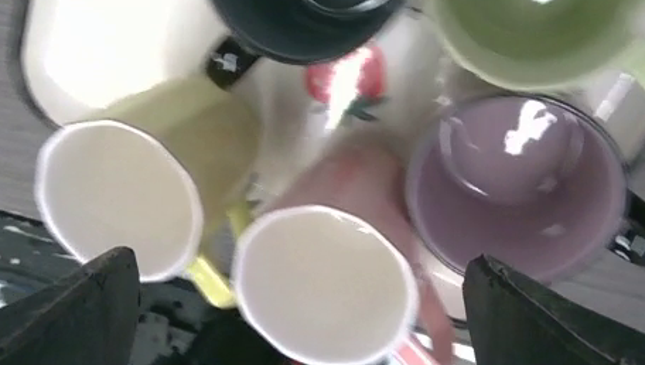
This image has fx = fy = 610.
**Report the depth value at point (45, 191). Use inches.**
I'd say 11.1 inches.

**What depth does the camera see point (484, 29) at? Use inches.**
It's 10.8 inches away.

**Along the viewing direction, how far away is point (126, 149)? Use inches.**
Estimated at 10.9 inches.

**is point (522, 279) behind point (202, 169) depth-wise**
nope

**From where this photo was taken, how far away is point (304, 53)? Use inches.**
10.2 inches, roughly.

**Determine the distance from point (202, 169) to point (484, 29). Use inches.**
My estimate is 5.6 inches.

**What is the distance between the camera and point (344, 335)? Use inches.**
10.7 inches.

